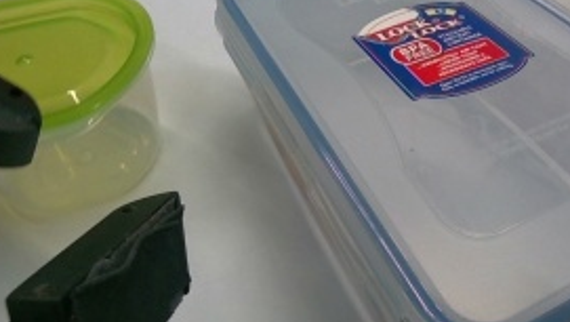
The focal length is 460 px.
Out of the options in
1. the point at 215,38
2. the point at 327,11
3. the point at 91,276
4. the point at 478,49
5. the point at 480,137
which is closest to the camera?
the point at 91,276

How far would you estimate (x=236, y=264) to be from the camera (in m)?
0.194

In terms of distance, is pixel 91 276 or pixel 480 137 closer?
pixel 91 276

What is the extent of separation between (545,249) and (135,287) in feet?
0.309

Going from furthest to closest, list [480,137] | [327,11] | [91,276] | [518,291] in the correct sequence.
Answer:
[327,11] → [480,137] → [518,291] → [91,276]

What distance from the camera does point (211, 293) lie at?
0.187 metres

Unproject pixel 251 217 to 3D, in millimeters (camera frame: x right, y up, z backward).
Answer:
(-14, -26, -209)

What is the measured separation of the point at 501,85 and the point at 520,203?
0.048m

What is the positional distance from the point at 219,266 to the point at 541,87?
141mm

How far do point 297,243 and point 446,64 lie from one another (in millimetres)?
95

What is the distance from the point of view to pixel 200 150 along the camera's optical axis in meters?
0.242

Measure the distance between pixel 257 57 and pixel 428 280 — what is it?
0.104 metres

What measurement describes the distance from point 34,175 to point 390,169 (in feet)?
0.627

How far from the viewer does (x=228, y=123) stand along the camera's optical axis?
253 mm

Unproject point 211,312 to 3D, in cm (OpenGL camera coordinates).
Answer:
(-2.8, -5.9, -18.1)

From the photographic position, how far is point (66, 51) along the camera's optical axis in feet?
0.661

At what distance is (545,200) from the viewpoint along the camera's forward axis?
115 millimetres

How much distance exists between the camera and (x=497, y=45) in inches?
6.27

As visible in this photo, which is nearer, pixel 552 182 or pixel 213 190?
pixel 552 182

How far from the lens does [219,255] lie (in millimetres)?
198

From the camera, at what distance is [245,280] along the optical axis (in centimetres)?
18.8

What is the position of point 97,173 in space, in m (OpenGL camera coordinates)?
(-0.091, -0.007, -0.239)

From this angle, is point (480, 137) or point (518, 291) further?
point (480, 137)
